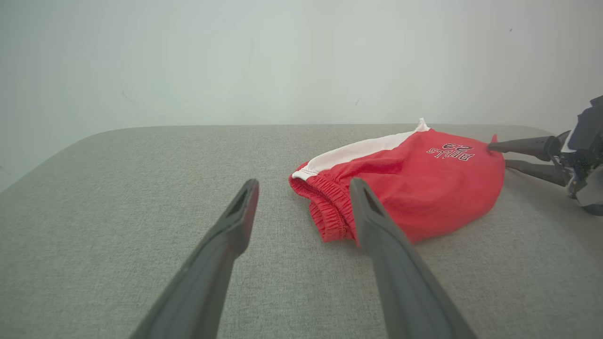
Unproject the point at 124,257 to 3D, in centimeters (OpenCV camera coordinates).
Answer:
(-16.4, 7.2, 20.3)

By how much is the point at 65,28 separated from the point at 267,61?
460mm

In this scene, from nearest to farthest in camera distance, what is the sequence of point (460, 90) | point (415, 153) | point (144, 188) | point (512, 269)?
1. point (512, 269)
2. point (144, 188)
3. point (415, 153)
4. point (460, 90)

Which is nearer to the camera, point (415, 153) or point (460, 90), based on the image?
point (415, 153)

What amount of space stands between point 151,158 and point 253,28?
0.37 metres

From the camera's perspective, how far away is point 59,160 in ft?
1.17

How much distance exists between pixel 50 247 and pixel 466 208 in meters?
0.42

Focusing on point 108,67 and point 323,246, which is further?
point 108,67

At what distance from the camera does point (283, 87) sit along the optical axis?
0.58 meters

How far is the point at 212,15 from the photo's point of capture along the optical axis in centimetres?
48.6

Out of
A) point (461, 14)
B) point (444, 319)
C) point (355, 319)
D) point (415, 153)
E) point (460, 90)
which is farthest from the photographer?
point (460, 90)

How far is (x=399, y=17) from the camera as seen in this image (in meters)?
0.51

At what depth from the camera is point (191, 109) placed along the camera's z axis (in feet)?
1.96

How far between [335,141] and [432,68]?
1.357 feet

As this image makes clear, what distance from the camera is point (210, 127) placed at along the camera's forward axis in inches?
17.33

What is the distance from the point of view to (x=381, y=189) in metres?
0.22

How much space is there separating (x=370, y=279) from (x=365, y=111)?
20.91 inches

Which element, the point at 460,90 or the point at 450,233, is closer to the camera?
the point at 450,233

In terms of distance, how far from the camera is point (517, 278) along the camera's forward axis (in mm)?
200

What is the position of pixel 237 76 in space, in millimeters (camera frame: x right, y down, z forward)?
(-161, -257, 560)

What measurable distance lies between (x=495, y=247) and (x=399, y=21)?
1.731 feet

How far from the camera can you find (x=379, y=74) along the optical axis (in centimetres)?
58.0

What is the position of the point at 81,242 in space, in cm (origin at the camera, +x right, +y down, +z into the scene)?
(-21.8, 6.3, 21.3)
